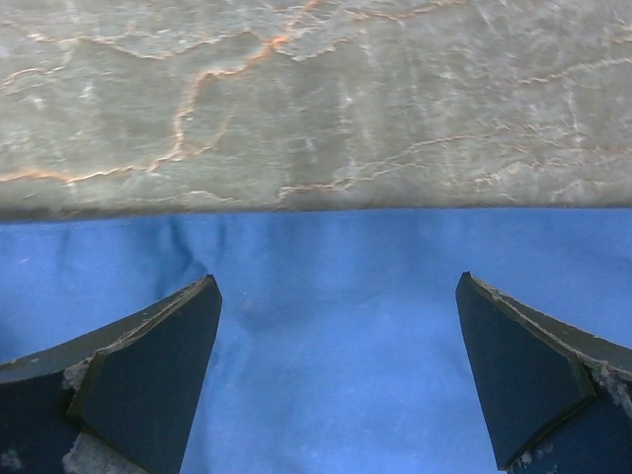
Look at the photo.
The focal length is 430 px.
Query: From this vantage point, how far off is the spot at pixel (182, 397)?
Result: 117 millimetres
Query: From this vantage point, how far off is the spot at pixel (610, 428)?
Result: 63 millimetres
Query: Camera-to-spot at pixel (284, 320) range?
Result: 206 millimetres
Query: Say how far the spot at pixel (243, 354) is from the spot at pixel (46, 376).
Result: 145 millimetres
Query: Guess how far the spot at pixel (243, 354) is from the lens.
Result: 207 millimetres
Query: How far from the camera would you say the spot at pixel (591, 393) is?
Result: 68 millimetres
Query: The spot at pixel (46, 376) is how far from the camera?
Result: 67 millimetres
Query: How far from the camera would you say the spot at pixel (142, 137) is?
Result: 193 millimetres
